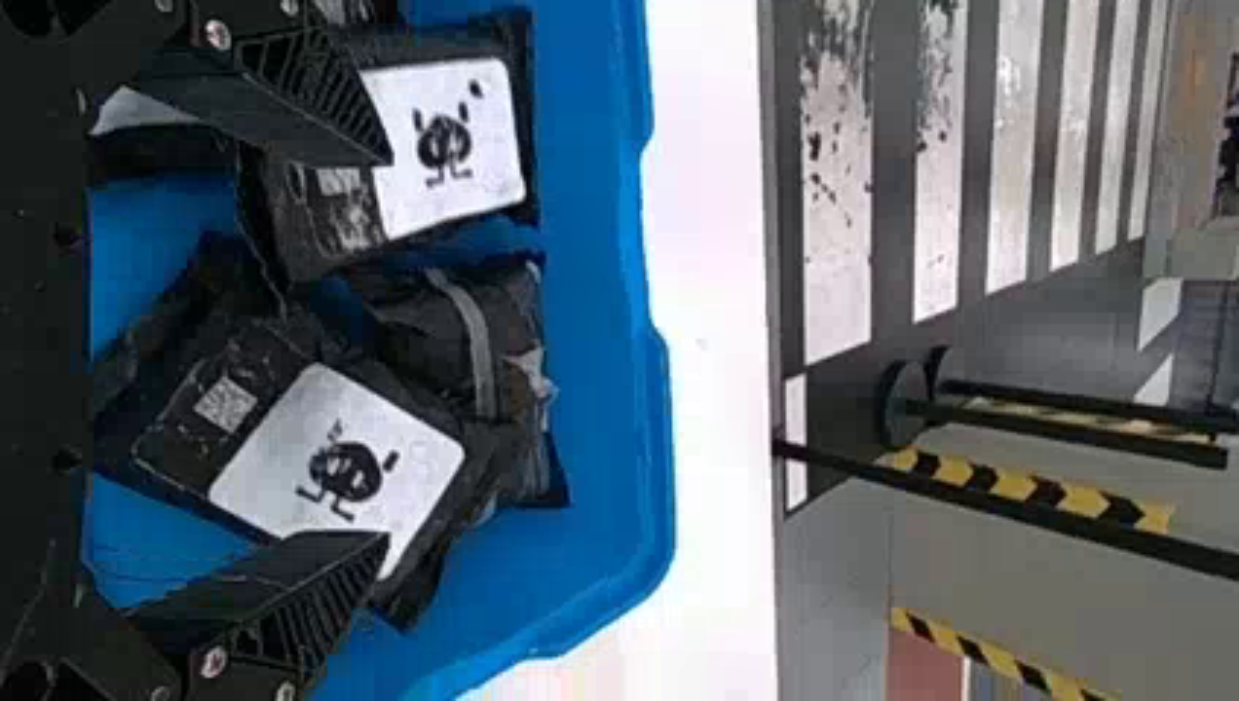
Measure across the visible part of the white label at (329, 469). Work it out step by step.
Actual size ≈ 6.5 cm
Opposite edges: (259, 428), (423, 524)
Apparent size = √((423 - 259)² + (524 - 428)²) = 190 px
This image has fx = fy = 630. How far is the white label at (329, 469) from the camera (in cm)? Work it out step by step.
Depth = focal length · actual size / apparent size = 630 · 6.5 / 190 = 21.6 cm
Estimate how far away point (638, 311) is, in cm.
27.3
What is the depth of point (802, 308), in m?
1.847
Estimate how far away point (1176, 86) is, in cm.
500.3
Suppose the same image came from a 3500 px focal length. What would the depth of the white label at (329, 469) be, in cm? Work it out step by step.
Depth = focal length · actual size / apparent size = 3500 · 6.5 / 190 = 119.7 cm
